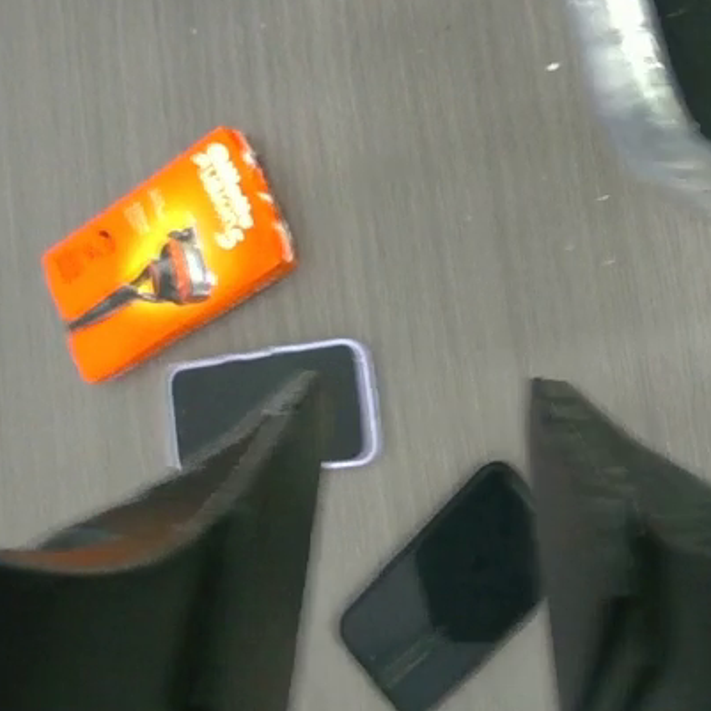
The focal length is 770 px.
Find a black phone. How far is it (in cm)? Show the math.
Position in the image: (449, 598)
Edges: (408, 542), (504, 639)
Apparent span = √((504 - 408)² + (639 - 542)²) = 136 px
Physical span ≈ 7.4 cm
Depth = focal length · physical span / apparent span = 770 · 7.4 / 136 = 41.9 cm
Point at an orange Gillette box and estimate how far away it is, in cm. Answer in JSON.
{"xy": [183, 250], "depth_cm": 49.6}
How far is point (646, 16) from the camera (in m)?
0.108
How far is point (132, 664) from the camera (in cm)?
6.0
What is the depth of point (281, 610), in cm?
11.7
